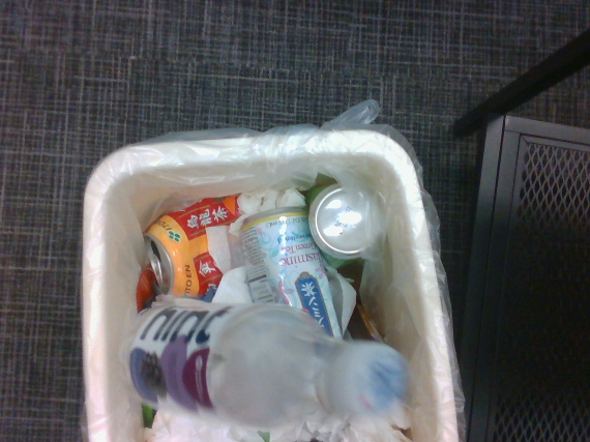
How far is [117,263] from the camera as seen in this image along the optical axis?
0.51m

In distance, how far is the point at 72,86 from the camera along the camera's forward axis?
844 millimetres

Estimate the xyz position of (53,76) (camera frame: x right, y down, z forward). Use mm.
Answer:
(-325, -195, 843)

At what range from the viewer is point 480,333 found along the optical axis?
29.29 inches

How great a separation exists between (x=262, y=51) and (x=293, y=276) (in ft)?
1.26

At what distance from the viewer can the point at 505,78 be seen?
870 mm

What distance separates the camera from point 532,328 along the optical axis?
0.75m

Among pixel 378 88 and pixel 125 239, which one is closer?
pixel 125 239

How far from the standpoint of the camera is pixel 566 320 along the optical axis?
75.5 cm

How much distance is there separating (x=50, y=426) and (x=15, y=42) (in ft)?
1.69

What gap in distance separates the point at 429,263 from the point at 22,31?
2.161 feet

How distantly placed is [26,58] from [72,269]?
291 millimetres

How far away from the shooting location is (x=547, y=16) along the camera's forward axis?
34.32 inches

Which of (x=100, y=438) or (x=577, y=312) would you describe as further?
(x=577, y=312)

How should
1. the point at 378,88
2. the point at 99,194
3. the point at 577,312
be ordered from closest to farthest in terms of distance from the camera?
the point at 99,194 < the point at 577,312 < the point at 378,88

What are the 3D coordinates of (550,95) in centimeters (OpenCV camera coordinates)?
(35.8, -17.6, 88.9)

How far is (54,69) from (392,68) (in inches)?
18.06

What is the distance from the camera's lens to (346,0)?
2.815 feet

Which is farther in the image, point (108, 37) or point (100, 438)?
point (108, 37)

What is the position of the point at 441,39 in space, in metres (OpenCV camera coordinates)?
(0.201, -0.249, 0.865)

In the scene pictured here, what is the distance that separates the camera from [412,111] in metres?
0.86

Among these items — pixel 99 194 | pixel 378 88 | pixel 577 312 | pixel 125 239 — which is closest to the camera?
pixel 99 194

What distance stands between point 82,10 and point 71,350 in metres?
0.46
